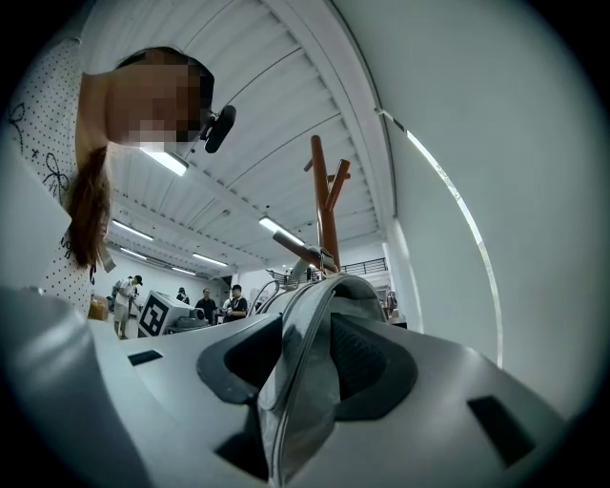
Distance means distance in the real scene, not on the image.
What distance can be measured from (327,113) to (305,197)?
1.308 m

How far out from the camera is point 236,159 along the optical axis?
63.73 inches

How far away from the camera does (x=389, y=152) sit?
3.896 feet

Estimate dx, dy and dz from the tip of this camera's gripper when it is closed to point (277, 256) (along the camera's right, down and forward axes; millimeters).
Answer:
(-903, 363, 4645)

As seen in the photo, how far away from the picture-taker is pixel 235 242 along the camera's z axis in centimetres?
376.3

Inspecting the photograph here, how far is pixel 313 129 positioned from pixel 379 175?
0.959m

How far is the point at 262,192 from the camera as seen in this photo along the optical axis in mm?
2183

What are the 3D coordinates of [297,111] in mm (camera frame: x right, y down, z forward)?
(-73, -1346, 1160)

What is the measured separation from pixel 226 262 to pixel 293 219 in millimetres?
3601

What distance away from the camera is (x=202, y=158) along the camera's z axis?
4.980 ft

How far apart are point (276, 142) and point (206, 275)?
6.331 meters

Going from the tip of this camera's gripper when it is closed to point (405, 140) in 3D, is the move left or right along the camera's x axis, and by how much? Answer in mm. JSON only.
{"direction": "right", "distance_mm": 701}

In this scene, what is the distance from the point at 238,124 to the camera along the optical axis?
1216mm

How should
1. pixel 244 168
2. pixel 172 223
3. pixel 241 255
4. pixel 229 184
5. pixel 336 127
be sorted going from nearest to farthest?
pixel 336 127
pixel 244 168
pixel 229 184
pixel 172 223
pixel 241 255

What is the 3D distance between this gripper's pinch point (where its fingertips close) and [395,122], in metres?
1.315

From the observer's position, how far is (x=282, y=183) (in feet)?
6.724

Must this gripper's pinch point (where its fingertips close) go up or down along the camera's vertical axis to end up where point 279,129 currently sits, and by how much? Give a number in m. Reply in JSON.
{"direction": "up", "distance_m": 1.315}

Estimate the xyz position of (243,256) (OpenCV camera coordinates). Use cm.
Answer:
(-204.2, 41.3, 456.4)

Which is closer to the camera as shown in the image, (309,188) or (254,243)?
(309,188)

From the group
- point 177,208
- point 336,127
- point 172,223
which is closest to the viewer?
point 336,127

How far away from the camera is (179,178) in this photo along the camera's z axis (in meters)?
1.725

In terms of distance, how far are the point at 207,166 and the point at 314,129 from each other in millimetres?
1498

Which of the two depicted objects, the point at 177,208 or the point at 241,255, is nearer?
the point at 177,208

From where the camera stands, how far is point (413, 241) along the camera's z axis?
147.5cm

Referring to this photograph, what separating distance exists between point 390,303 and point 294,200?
5705 mm

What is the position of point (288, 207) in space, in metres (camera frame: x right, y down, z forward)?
(-0.304, -0.674, 2.556)
